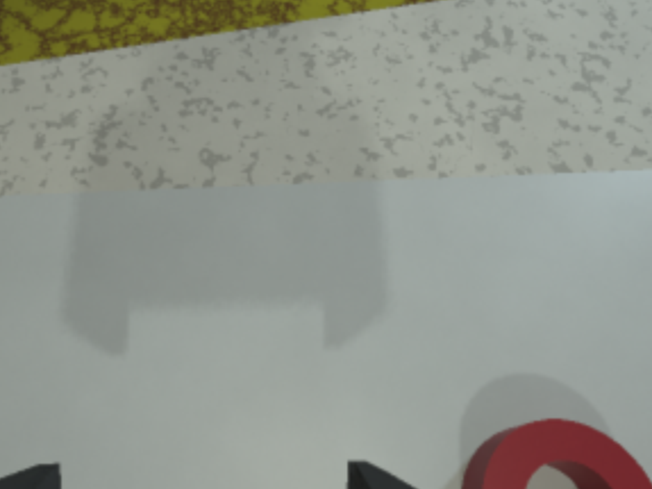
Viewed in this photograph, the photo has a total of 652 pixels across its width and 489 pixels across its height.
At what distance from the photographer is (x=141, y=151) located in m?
0.24

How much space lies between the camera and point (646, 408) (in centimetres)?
21.0

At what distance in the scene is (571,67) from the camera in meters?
0.29

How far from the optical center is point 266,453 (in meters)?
0.18

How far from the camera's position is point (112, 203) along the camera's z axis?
0.726ft

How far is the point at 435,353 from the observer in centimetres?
20.9

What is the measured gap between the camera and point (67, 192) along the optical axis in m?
0.22
